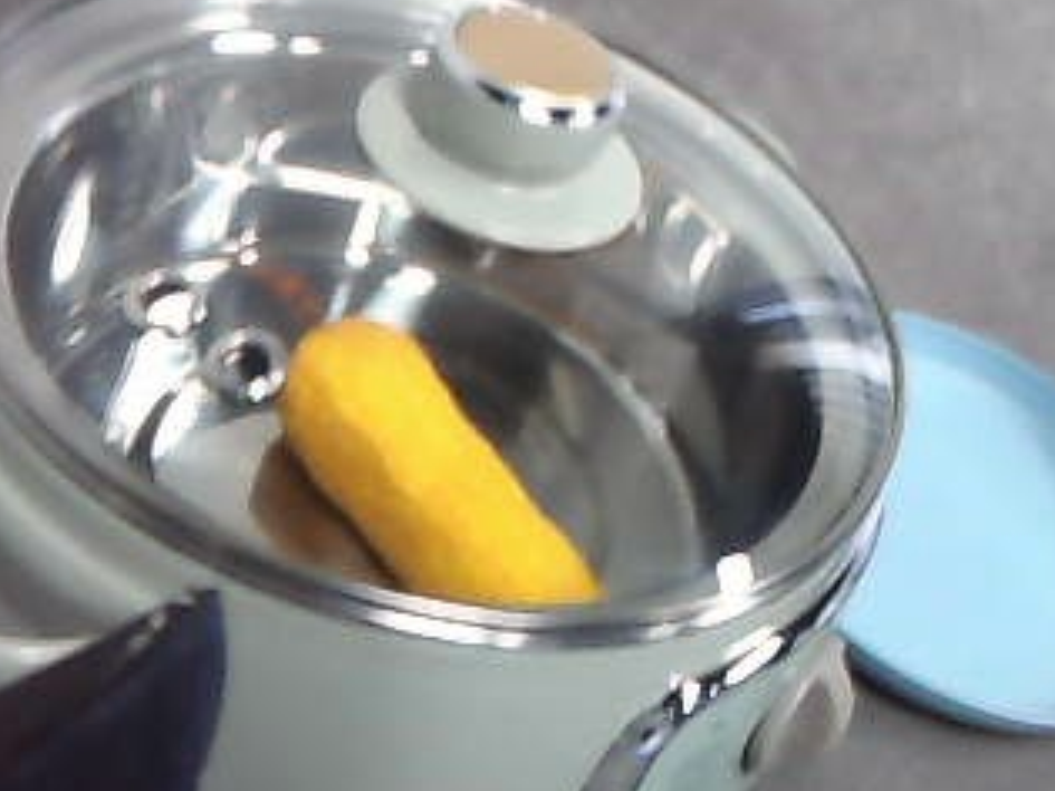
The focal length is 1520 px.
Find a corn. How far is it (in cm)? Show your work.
Location: (376, 430)
Endpoints: (366, 533), (486, 441)
Size in the image = √((486 − 366)² + (533 − 441)²) = 151 px
True size ≈ 3.9 cm
Depth = focal length × true size ÷ size in the image = 1520 × 3.9 ÷ 151 = 39.3 cm
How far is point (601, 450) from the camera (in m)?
0.482
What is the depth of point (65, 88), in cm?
37.1
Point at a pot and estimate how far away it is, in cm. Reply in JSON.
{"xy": [229, 152], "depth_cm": 41.4}
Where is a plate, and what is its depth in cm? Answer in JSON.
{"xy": [1026, 598], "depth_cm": 56.8}
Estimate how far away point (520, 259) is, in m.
0.348
